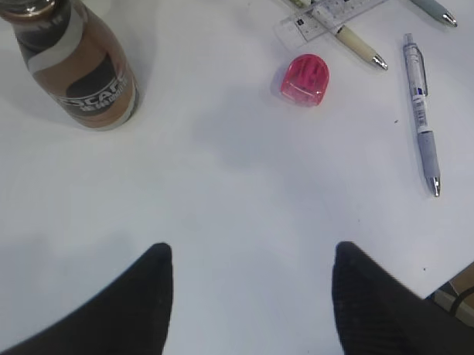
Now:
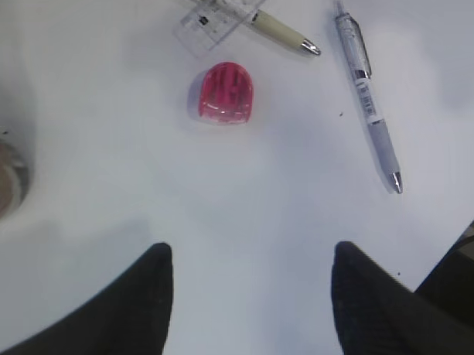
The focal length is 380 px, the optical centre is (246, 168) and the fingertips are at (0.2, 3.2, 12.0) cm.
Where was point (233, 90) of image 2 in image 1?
[312, 77]
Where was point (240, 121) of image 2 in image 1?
[312, 105]
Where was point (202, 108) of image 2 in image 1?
[284, 86]
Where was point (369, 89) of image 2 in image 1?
[424, 104]
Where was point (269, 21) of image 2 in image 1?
[350, 35]
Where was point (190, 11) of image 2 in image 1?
[290, 16]
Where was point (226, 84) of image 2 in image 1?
[308, 71]
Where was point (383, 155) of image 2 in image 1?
[426, 160]
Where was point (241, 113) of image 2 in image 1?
[315, 97]
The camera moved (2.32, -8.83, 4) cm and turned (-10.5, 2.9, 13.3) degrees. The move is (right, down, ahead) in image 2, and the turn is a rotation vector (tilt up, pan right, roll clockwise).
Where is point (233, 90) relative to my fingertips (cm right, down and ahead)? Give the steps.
In image 1: (312, 77)
Lens distortion: small
With the camera's turn undone = (312, 77) rotated by (10.5, -2.9, -13.3) degrees = (264, -11)
Parallax in y = -11 - 90 = -101 px
Pixels from centre = -11 - 168 = -179 px
Depth = (focal length · move down - pixels from centre · move ahead) / parallax = (380 · (-8.83) - (-179) · 4) / (-101) = (-3355.4 - (-716)) / (-101) = -2639.4 / (-101) = 26.1 cm
Right of the camera = (x - centre x) · depth / focal length = (233 - 246) · 26.1 / 380 = -0.9 cm
Down from the camera = (y - centre y) · depth / focal length = (90 - 168) · 26.1 / 380 = -5.4 cm
Offset = (right, down, depth) - fingertips = (-0.9, -5.4, 26.1) - (0.2, 3.2, 12.0) = (-1.1, -8.6, 14.1) cm
Between the fingers? no
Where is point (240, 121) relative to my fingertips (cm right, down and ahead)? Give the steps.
In image 1: (312, 105)
Lens distortion: small
With the camera's turn undone = (312, 105) rotated by (10.5, -2.9, -13.3) degrees = (270, 19)
Parallax in y = 19 - 121 = -102 px
Pixels from centre = 19 - 168 = -149 px
Depth = (focal length · move down - pixels from centre · move ahead) / parallax = (380 · (-8.83) - (-149) · 4) / (-102) = (-3355.4 - (-596)) / (-102) = -2759.4 / (-102) = 27.1 cm
Right of the camera = (x - centre x) · depth / focal length = (240 - 246) · 27.1 / 380 = -0.4 cm
Down from the camera = (y - centre y) · depth / focal length = (121 - 168) · 27.1 / 380 = -3.4 cm
Offset = (right, down, depth) - fingertips = (-0.4, -3.4, 27.1) - (0.2, 3.2, 12.0) = (-0.6, -6.6, 15.1) cm
Between the fingers? no
